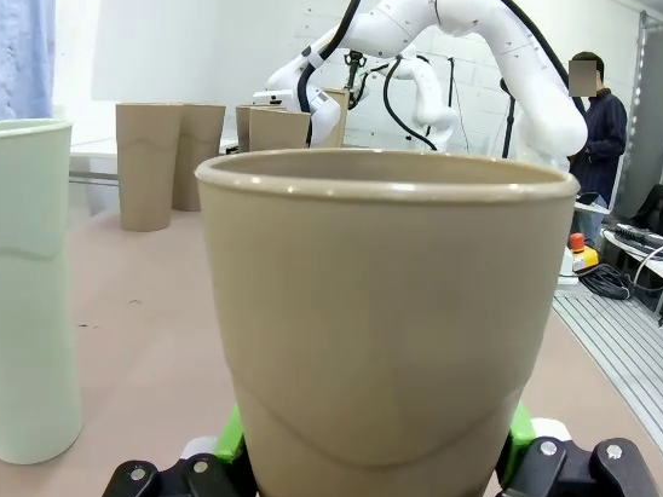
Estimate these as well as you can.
Which object has the greater depth, the cup at (386, 311) or the point at (185, 368)?
Answer: The point at (185, 368).
Give me the direct distance from the cup at (386, 311) to the point at (18, 109).
Answer: 0.741 metres.
what is distance of the point at (192, 344) to the camera
Answer: 0.307 metres.
I'd like the distance from the camera to the point at (534, 467).
Answer: 0.081 metres.
